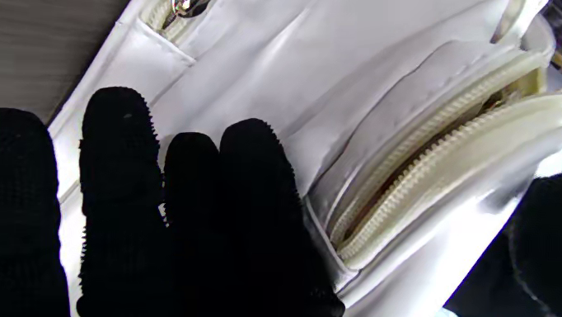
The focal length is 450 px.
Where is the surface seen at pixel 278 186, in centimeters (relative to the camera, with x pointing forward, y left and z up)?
(11.0, 0.1, -0.7)

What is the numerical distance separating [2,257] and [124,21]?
75 millimetres

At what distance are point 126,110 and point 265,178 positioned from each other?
1.46 inches

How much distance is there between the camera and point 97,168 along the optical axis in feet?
0.30

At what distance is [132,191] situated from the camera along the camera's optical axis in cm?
9.2

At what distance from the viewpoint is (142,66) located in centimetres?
13.2

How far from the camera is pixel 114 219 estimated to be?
9.0cm

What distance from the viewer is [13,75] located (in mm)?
115

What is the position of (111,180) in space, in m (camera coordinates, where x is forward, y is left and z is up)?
(0.092, 0.036, -0.005)

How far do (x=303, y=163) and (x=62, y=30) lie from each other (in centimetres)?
7.8

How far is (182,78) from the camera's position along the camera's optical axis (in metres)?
0.14

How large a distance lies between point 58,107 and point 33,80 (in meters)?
0.02

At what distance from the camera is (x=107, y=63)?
0.13 meters

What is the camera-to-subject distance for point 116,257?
87mm

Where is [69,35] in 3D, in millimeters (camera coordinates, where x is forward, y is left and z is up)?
(119, 60, 35)

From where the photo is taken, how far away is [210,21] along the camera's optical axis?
0.13 m
